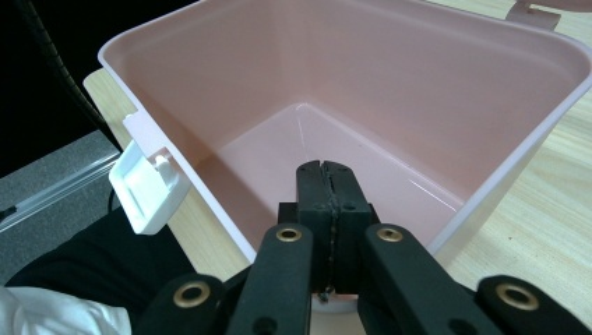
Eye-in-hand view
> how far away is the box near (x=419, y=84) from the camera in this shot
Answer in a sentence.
The camera is 19.5cm from the box near (x=419, y=84).
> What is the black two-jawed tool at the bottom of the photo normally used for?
It is used for gripping and picking up objects.
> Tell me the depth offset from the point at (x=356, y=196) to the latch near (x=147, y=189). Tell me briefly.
About 4.8cm further away.
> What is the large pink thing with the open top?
A plastic box
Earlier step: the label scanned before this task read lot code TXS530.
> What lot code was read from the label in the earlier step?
TXS530
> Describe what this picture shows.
A black gripper with closed jaws is held over an empty, open pink plastic box on a light wooden table.
